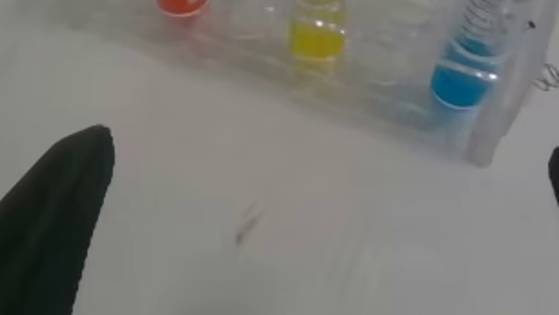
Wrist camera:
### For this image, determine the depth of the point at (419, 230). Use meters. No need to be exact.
Approximately 0.28 m.

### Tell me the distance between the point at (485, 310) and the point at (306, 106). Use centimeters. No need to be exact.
Approximately 13 cm.

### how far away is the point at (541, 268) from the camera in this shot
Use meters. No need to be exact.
Approximately 0.27 m.

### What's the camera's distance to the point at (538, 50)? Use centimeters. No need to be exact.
Approximately 32 cm.

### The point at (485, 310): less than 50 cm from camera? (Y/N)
Y.

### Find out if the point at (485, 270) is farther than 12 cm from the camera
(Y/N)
Y.

